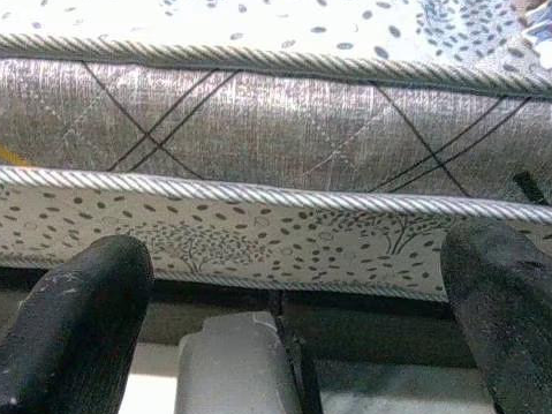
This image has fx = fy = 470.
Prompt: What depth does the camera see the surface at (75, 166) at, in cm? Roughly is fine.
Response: 26 cm.

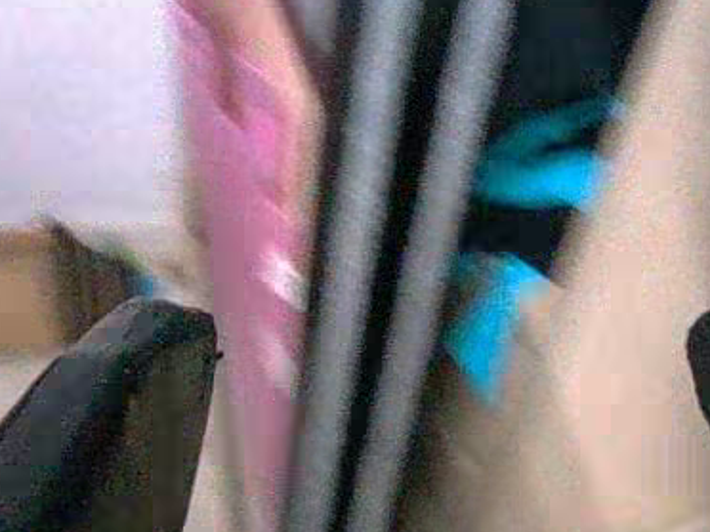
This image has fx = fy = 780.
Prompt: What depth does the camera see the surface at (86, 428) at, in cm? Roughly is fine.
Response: 7 cm.

